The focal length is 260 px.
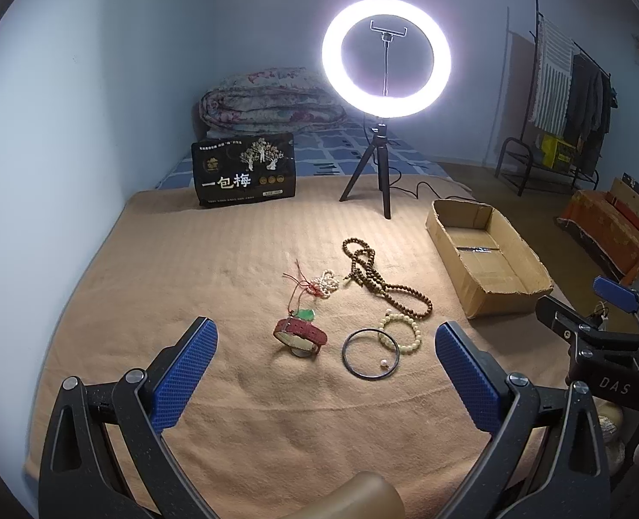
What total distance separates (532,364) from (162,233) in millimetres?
733

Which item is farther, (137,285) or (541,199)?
(541,199)

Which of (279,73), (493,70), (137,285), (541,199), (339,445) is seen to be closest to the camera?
(339,445)

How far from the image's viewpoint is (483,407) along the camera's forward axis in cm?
6.3

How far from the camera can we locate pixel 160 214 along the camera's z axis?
1.799ft

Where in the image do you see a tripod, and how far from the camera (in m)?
(382, 151), 0.506 m

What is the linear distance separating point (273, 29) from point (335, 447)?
1.598 meters

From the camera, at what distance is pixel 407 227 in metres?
0.532

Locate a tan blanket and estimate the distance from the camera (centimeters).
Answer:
(245, 427), 23.2 centimeters

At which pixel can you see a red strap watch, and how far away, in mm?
[299,338], 301 mm

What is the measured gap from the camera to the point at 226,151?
523 millimetres

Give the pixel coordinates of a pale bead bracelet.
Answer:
[399, 333]

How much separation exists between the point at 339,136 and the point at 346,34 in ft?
2.448

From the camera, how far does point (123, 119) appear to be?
0.491 meters

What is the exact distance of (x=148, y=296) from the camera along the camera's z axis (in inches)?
14.26

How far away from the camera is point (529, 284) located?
1.185 ft

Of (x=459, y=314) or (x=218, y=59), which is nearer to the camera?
(x=459, y=314)

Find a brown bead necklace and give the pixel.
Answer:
(379, 278)

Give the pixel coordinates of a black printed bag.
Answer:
(245, 170)

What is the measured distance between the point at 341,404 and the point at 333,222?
37.7cm

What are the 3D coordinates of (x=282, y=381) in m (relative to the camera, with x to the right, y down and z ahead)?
(-0.044, 0.145, 0.283)

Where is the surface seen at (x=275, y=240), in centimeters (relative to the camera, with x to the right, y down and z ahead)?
(-8.5, -3.7, 49.6)

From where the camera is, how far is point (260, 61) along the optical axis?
1.059 meters
